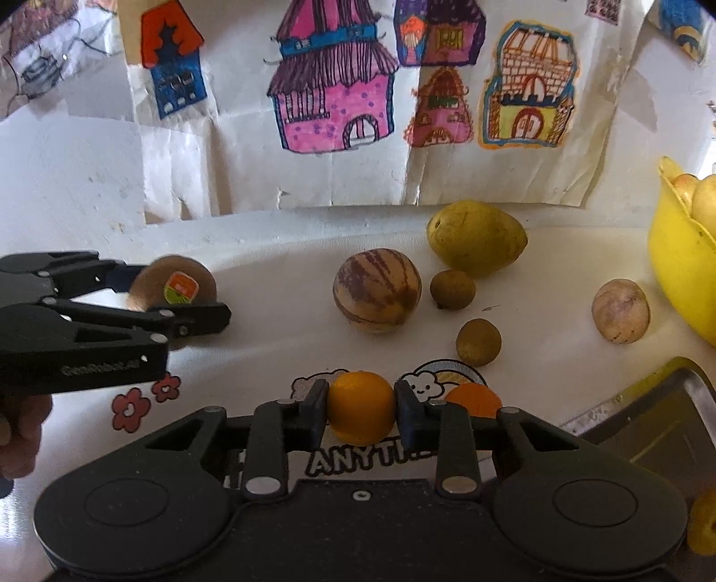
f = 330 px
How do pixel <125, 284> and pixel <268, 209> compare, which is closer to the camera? pixel <125, 284>
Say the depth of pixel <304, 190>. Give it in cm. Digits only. 21.6
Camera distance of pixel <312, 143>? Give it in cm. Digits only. 19.7
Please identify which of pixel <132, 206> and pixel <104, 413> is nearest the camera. pixel <104, 413>
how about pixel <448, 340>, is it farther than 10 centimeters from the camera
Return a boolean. true
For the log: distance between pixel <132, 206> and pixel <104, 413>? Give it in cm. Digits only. 15.8
